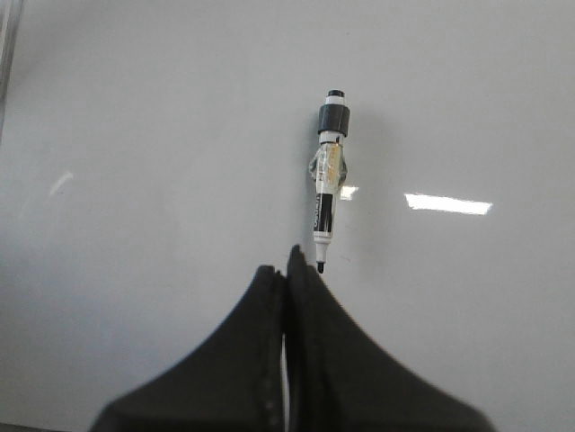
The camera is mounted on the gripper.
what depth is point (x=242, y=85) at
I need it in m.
0.369
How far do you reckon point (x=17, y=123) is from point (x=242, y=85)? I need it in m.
0.190
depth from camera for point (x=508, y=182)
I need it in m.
0.355
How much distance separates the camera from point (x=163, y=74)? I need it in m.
0.371
